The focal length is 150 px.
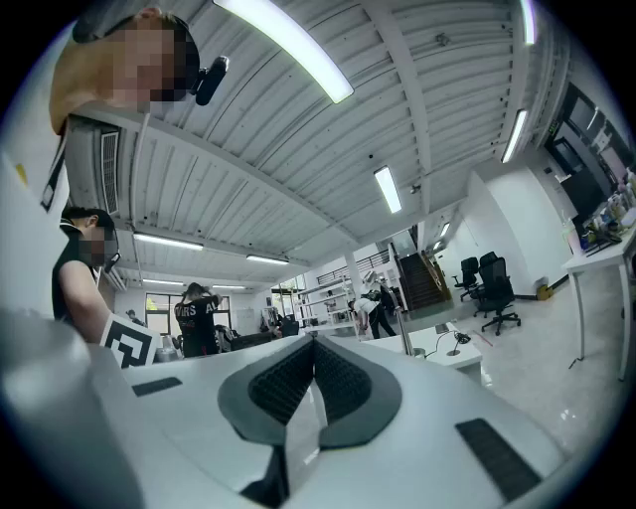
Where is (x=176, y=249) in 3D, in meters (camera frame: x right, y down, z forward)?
(-3.110, -0.254, 2.661)

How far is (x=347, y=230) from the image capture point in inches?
150.69

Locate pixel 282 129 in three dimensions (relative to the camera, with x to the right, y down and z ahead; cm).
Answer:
(-35.4, -143.9, 132.8)

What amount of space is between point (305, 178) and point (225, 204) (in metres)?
1.339

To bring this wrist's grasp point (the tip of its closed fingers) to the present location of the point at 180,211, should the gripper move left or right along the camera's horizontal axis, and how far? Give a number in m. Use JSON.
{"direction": "left", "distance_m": 2.184}

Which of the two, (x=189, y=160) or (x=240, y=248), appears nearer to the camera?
(x=189, y=160)

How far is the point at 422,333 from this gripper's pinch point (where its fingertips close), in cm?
109.7

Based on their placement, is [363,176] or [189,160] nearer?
[189,160]

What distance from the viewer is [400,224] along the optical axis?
12.280 feet

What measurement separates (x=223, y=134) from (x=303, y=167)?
1086 millimetres

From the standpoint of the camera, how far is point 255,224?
279.7 centimetres

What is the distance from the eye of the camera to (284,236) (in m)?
3.454

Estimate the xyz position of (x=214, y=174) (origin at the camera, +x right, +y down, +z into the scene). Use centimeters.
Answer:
(-131.1, -111.9, 158.3)

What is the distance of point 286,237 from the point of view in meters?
3.530

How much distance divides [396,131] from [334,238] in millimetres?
2849

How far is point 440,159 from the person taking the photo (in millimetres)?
1927

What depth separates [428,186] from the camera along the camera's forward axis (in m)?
2.343

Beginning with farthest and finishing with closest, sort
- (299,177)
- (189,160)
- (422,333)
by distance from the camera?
(299,177)
(189,160)
(422,333)

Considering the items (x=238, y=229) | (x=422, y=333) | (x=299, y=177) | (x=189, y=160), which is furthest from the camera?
(x=238, y=229)

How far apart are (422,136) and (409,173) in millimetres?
874

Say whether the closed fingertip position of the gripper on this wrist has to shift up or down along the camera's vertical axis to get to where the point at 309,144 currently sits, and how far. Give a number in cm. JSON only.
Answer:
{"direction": "up", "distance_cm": 147.1}

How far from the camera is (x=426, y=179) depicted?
218.9 cm

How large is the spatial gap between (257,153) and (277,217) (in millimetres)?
1327

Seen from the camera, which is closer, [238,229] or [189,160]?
[189,160]

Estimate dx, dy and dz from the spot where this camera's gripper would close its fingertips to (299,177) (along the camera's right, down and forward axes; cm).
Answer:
(-21.7, -126.6, 192.1)

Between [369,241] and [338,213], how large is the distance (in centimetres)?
164.9

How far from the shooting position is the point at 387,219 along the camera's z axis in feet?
12.062
